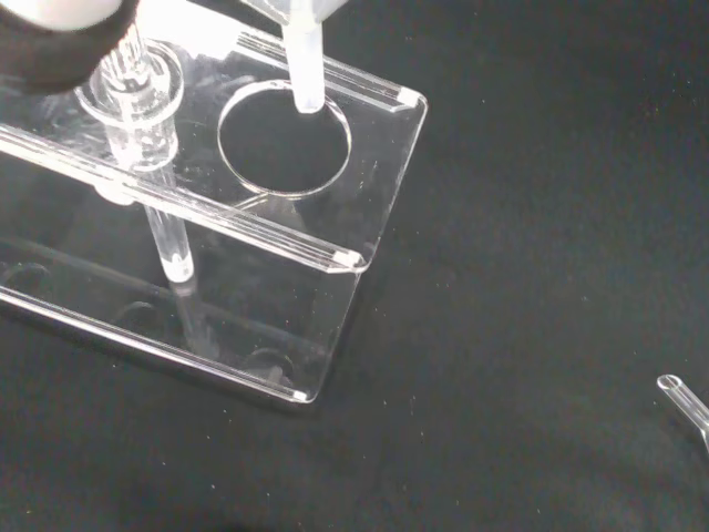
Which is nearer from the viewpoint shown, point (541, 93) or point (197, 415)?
point (197, 415)

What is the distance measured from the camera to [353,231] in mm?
228

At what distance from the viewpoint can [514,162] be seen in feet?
1.514

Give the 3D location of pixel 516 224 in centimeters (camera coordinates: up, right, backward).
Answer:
(2.8, 10.4, -44.3)

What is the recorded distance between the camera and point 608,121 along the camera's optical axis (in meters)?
0.486

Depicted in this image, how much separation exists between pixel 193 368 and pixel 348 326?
0.091 meters

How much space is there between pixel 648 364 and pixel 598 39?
0.252 metres

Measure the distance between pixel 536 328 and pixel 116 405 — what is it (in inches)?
9.72

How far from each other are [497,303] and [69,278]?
253 mm

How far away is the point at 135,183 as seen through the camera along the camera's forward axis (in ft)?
0.750

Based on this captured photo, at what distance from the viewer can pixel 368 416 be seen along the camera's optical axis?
1.251 feet

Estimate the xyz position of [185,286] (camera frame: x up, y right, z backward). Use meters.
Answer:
(-0.011, -0.100, -0.395)

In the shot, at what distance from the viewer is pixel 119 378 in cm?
37.2

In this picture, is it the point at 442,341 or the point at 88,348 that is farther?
the point at 442,341

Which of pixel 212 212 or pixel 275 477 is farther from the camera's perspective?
pixel 275 477

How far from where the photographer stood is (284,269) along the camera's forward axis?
0.408 meters

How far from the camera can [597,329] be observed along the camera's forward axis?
0.421 metres

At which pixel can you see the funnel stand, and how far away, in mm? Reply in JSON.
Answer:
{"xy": [334, 237], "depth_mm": 227}
